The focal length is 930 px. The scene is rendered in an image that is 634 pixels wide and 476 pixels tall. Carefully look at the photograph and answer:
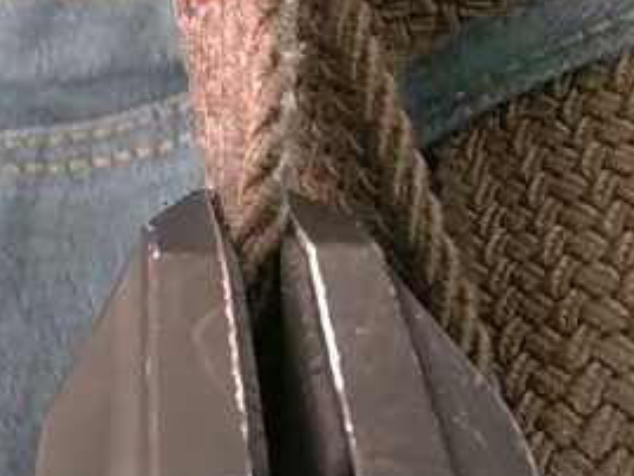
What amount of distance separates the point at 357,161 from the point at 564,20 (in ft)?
0.14

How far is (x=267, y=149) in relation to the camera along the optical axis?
7.9 cm

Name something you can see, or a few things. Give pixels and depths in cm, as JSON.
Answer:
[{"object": "braided belt", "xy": [590, 288], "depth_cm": 12.6}]

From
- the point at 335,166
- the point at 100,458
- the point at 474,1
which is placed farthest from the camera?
the point at 474,1

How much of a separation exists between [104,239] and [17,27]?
0.05 m

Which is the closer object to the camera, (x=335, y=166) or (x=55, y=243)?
(x=335, y=166)

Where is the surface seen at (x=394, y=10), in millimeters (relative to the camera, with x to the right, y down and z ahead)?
(11, -33, 138)

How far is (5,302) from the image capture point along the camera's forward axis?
0.500 ft

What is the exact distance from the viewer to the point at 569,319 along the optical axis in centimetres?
12.5

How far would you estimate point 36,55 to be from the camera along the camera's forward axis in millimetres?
169

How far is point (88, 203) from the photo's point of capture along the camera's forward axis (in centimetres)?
15.9

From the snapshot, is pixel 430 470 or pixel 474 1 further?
pixel 474 1

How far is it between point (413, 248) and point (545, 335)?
0.03 metres

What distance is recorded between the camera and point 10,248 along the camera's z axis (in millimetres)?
157

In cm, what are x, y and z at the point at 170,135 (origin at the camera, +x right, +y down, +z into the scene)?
(-2.5, -1.8, 16.0)

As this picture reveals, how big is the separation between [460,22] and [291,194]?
0.06 m

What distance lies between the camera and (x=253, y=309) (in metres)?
0.08

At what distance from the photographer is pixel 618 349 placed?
0.12 metres
